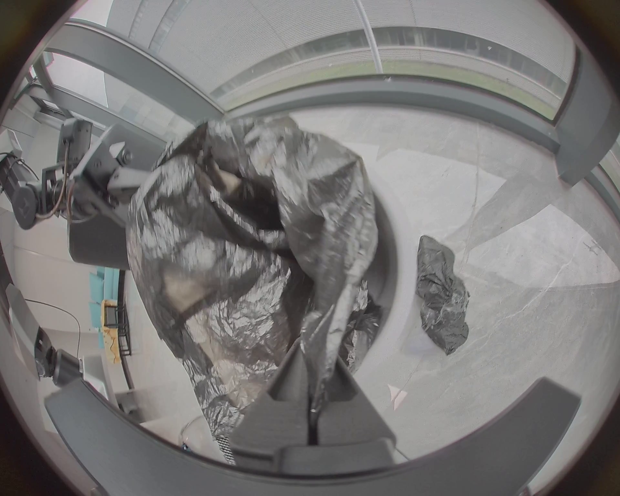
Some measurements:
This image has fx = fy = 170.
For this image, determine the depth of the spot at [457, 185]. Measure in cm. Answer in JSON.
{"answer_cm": 26.4}

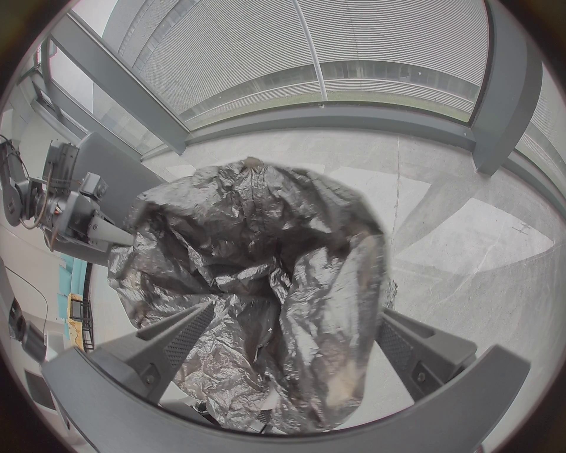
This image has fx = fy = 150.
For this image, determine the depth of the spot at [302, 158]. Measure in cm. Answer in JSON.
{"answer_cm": 44.5}

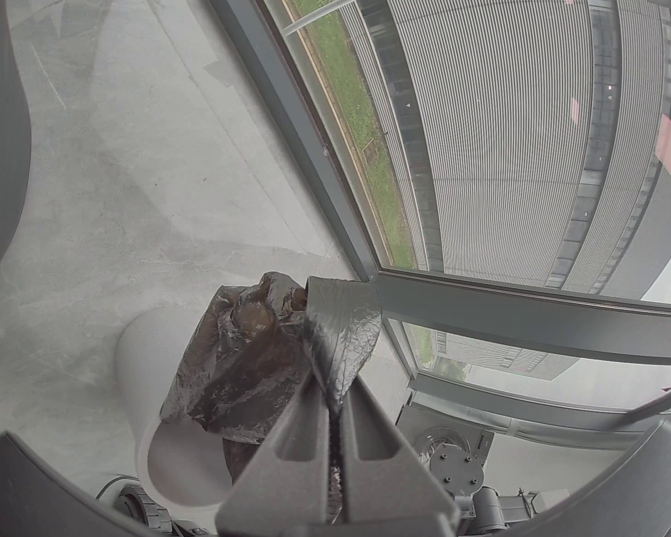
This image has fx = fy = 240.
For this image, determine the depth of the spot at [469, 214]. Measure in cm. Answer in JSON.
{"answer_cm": 54.2}

